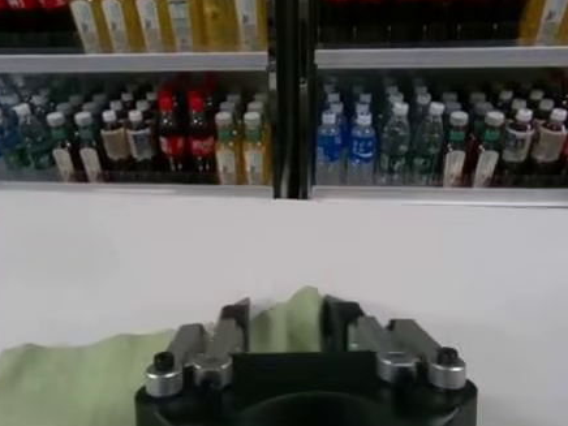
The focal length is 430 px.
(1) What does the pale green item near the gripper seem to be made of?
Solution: It seems to be made of soft fabric.
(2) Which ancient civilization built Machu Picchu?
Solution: The Inca
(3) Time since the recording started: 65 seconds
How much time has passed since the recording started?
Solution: 65 seconds
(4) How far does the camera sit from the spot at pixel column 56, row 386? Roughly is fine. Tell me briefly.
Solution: Depth: 0.20 meters.
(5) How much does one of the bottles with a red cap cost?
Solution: I can't tell the price of the bottle from this photo.
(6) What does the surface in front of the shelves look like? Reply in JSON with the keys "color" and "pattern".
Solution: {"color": "white", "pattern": "plain"}
